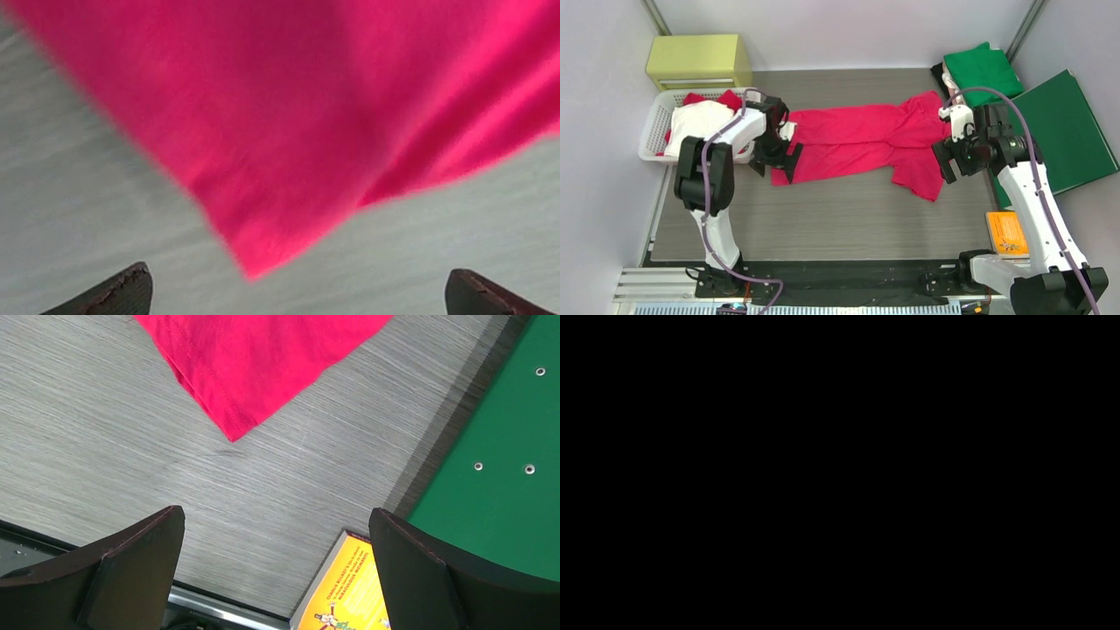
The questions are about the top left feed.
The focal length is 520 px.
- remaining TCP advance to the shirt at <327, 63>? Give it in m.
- 0.024 metres or so.
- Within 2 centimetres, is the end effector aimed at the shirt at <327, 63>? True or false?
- false
